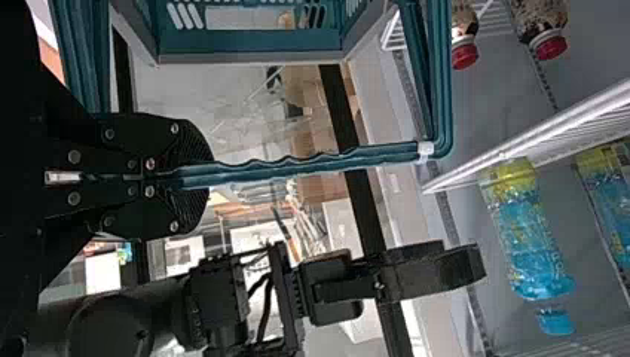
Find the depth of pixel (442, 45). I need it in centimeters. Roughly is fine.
21 cm.

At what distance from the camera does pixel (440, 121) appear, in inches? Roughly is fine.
9 in.

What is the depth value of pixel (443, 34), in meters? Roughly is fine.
0.21 m.

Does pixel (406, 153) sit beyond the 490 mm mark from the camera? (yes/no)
No.

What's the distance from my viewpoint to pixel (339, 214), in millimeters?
1114 mm.

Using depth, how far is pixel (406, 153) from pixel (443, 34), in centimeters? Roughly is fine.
8 cm.

